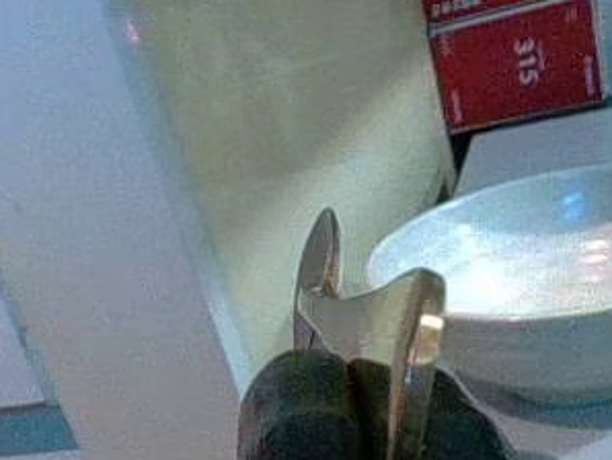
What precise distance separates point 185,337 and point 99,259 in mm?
44

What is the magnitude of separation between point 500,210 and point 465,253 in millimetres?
33

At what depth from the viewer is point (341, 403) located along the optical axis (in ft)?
0.252

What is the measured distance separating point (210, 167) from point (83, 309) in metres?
0.076

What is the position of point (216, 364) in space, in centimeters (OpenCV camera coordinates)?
(-3.4, 5.2, 31.5)

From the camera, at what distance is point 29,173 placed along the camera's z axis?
0.307 meters

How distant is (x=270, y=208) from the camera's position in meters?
0.379

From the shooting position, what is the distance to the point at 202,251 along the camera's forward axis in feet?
1.025

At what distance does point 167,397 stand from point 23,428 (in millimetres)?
99

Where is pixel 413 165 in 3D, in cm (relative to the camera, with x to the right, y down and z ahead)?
(8.4, -4.9, 65.7)

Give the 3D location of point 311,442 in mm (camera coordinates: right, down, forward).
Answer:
(0, 18, 69)

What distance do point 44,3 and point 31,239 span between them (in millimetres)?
90

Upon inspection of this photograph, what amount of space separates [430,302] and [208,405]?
0.846ft

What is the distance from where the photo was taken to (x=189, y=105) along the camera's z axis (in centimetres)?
32.6

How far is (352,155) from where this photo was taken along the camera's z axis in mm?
509

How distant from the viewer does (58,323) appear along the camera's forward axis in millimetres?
333

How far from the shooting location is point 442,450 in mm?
69

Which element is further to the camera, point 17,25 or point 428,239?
point 428,239

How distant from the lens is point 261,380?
8.5 cm
